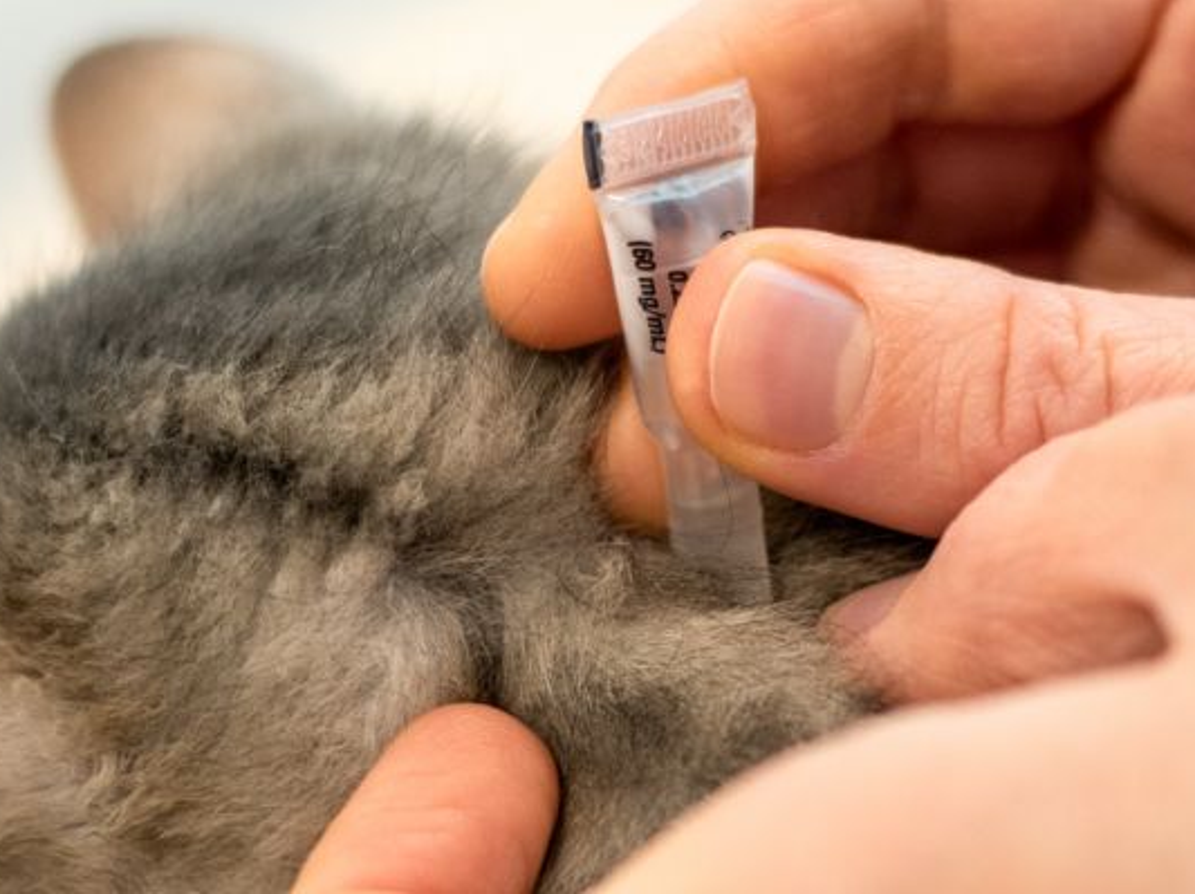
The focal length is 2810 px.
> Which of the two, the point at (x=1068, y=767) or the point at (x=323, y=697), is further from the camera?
point at (x=323, y=697)
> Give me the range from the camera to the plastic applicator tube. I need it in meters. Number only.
0.276
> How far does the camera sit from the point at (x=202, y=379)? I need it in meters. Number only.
0.286
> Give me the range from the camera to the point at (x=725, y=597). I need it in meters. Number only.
0.286
